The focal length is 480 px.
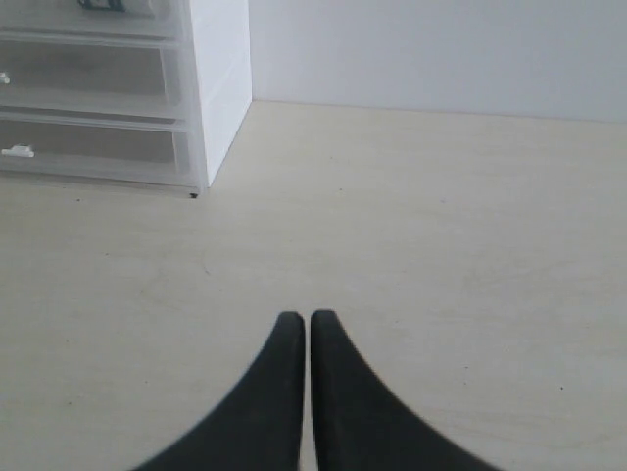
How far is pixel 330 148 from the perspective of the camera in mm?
582

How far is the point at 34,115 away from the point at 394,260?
356 millimetres

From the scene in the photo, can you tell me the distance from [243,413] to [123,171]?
0.46 m

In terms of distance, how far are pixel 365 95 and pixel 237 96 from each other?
0.18 m

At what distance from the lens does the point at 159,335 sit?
1.123ft

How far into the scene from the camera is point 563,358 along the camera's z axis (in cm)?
33.8

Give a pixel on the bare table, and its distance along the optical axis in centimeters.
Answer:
(441,246), 43.5 centimeters

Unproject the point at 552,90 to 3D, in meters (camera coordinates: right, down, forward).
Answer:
(0.314, -0.163, 0.638)

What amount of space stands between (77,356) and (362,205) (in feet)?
0.92

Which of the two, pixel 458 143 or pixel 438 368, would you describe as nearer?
pixel 438 368

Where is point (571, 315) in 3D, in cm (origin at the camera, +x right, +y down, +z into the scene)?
(19.8, 7.6, 37.2)

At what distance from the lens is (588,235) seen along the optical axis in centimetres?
45.5

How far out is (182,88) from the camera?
17.09 inches

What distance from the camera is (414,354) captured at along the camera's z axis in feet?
1.10

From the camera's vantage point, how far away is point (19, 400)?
297mm

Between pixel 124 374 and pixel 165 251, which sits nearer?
pixel 124 374

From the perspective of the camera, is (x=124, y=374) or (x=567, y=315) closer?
(x=124, y=374)

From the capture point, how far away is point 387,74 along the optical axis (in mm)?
646
